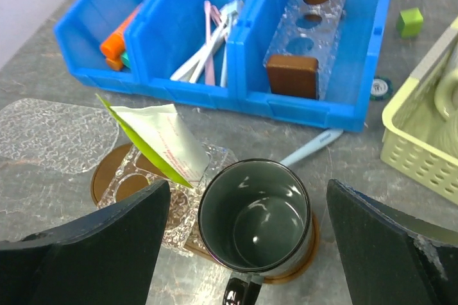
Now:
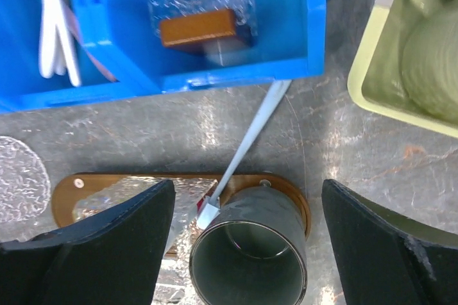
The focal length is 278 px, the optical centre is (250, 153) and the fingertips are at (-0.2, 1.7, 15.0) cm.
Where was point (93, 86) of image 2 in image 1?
[203, 84]
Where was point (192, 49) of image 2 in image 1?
[280, 83]
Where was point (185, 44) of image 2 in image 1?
[281, 69]
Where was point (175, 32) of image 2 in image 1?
[279, 61]
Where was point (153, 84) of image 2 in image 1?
[244, 91]
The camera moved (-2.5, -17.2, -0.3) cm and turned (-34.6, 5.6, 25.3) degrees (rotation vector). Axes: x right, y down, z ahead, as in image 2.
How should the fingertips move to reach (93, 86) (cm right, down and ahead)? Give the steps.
Same point in image 1: (203, 84)
Lens distortion: small
With the camera's turn undone = (203, 84) rotated by (34.6, -5.6, -25.3) degrees = (63, -105)
Shift in y = -105 - 86 = -191 px
Pixels from centre = -105 - 153 = -258 px
Depth = (focal length * move down - pixels from centre * move ahead) / shift = (278 * (-17.2) - (-258) * (-0.3)) / (-191) = (-4781.6 - 77.4) / (-191) = -4859 / (-191) = 25.4 cm
Right of the camera ≈ -14.5 cm
Down from the camera ≈ -6.1 cm
Offset = (right, down, depth) - fingertips = (-14.5, -6.1, 25.4) - (-0.2, 1.7, 15.0) = (-14.3, -7.8, 10.4) cm
If I closed now, would that point be between the fingertips? no
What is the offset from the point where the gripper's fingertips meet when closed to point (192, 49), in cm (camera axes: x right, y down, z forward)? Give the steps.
Same point in image 1: (280, 83)
Lens distortion: small
With the camera's turn undone = (280, 83) rotated by (34.6, -5.6, -25.3) degrees = (162, -160)
Shift in y = -160 - 49 = -209 px
Pixels from centre = -160 - 153 = -313 px
Depth = (focal length * move down - pixels from centre * move ahead) / shift = (278 * (-17.2) - (-313) * (-0.3)) / (-209) = (-4781.6 - 93.9) / (-209) = -4875.5 / (-209) = 23.3 cm
Right of the camera = (x - centre x) * depth / focal length = (192 - 250) * 23.3 / 278 = -4.9 cm
Down from the camera = (y - centre y) * depth / focal length = (49 - 153) * 23.3 / 278 = -8.7 cm
Offset = (right, down, depth) - fingertips = (-4.9, -8.7, 23.3) - (-0.2, 1.7, 15.0) = (-4.7, -10.4, 8.3) cm
If I closed now, would that point be between the fingertips? no
